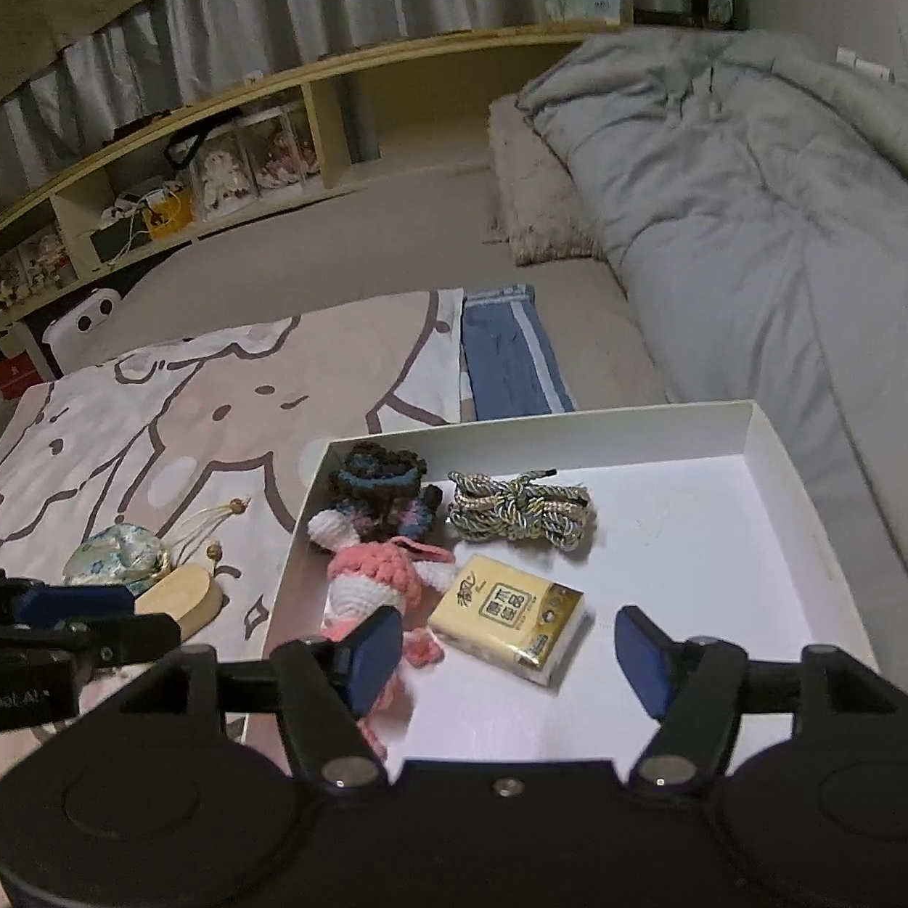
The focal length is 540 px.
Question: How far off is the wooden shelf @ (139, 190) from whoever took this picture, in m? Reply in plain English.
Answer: The depth of the wooden shelf @ (139, 190) is 1.011 m.

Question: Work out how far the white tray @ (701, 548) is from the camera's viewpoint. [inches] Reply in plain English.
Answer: The z-distance from the camera to the white tray @ (701, 548) is 13.4 in.

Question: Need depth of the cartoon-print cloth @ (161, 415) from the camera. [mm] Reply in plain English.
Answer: The camera sees the cartoon-print cloth @ (161, 415) at a depth of 517 mm.

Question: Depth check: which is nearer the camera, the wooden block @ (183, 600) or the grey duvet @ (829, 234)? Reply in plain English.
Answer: Comparing the wooden block @ (183, 600) and the grey duvet @ (829, 234), the smaller distance from the camera belongs to the wooden block.

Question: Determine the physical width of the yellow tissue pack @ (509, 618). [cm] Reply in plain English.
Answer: The yellow tissue pack @ (509, 618) is approximately 5.6 cm in width.

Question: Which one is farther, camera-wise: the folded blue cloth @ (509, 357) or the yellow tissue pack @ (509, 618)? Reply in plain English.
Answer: From the camera's viewpoint, the farther of the folded blue cloth @ (509, 357) and the yellow tissue pack @ (509, 618) is the folded blue cloth.

